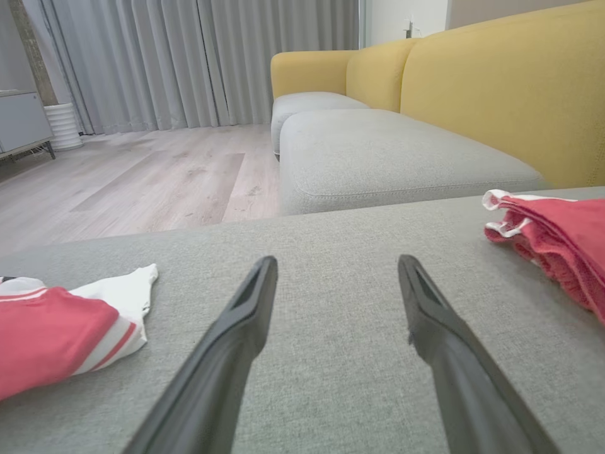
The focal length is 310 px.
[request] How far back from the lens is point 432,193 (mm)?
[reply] About 575 mm.
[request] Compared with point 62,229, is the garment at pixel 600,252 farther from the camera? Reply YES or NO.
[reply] NO
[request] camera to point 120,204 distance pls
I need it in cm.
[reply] It's about 154.5 cm away.
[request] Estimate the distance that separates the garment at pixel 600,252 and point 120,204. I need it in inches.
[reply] Approximately 68.1 in.
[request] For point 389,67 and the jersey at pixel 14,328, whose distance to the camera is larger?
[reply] The more distant is point 389,67.
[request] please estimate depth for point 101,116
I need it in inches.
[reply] 131.6 in from the camera.
